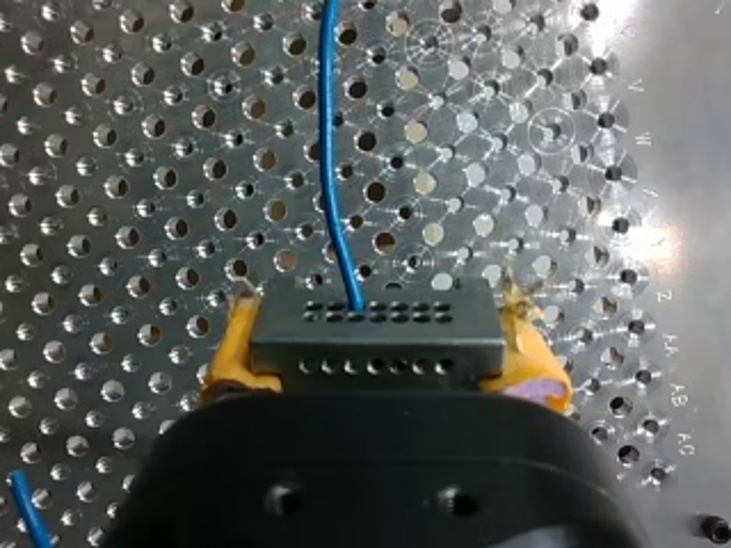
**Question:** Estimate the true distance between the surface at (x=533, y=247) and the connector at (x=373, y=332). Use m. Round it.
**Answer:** About 0.16 m

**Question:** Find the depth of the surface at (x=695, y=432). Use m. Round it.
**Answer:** About 0.27 m

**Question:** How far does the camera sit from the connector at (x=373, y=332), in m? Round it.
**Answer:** About 0.12 m

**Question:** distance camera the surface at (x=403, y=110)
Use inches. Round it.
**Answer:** About 10 in

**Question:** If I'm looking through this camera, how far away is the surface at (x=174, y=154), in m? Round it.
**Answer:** About 0.27 m

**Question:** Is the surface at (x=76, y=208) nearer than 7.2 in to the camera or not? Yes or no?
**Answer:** No

